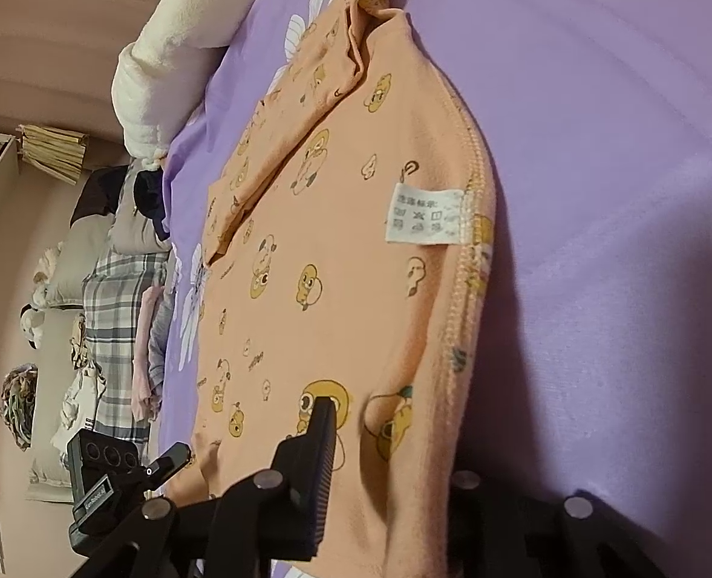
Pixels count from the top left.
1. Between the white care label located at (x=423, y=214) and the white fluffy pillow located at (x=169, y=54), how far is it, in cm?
60.6 centimetres
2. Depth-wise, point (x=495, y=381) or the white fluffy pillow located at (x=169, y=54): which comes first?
point (x=495, y=381)
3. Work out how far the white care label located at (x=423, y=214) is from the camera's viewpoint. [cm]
11.7 centimetres
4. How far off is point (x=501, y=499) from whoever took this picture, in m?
0.065 metres
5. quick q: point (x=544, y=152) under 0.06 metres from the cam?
no
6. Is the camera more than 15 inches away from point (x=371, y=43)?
no
